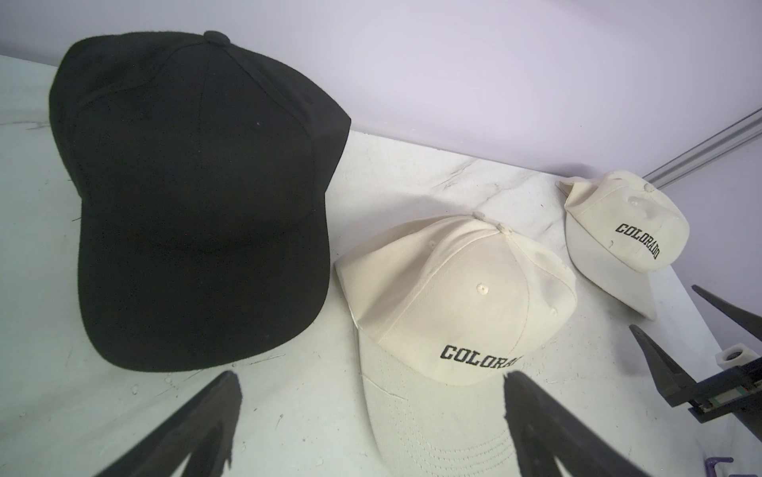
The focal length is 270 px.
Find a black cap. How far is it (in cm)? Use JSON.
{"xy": [202, 140], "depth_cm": 16.4}
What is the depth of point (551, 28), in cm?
31.7
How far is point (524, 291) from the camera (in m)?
0.21
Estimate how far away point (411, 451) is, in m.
0.23
